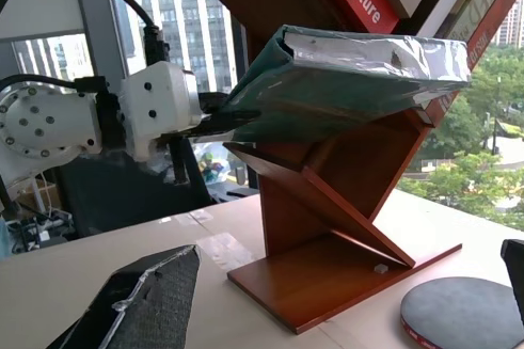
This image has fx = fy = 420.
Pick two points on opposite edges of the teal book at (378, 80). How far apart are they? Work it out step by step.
Real span: about 16.4 cm
Edges: (237, 85), (470, 78)
Apparent span = sqrt((470 - 237)^2 + (85 - 78)^2) = 233 px
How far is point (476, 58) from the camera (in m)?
0.375
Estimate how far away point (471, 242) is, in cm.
59.9
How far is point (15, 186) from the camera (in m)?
0.314
